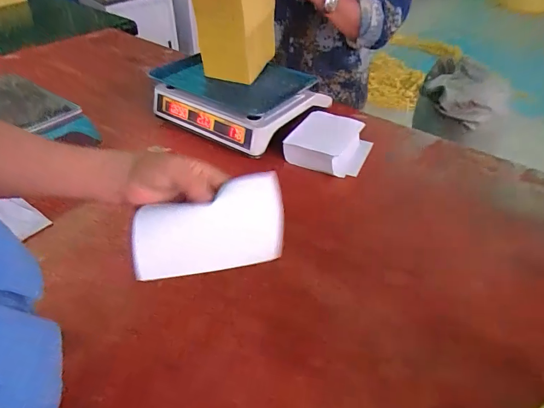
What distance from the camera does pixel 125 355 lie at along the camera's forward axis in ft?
1.490

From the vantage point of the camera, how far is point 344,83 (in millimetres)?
1081

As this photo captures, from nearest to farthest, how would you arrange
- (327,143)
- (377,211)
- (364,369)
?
(364,369)
(377,211)
(327,143)

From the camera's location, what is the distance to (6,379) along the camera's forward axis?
251mm

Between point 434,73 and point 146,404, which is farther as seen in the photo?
point 434,73

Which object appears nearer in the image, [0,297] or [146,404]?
[0,297]

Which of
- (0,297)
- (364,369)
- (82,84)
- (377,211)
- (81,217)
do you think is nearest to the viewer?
(0,297)

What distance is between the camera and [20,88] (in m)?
0.751

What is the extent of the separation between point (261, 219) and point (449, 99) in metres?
1.434

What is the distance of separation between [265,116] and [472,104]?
1.205 metres

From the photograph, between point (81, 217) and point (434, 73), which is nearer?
point (81, 217)

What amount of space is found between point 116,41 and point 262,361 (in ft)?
3.864

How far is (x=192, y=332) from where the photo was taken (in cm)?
47.9

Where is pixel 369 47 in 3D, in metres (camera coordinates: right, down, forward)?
(0.257, -0.413, 0.982)

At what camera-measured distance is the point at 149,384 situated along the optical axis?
428mm

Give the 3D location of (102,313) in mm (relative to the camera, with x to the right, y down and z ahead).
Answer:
(-227, 147, 497)

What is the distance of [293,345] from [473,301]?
10.82 inches

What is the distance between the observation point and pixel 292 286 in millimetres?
541

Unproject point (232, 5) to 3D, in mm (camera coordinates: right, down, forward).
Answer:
(-72, -368, 687)

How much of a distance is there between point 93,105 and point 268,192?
2.614ft

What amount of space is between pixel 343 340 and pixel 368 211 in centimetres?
28.3

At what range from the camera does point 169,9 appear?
7.085 ft

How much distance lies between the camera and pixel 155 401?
411mm
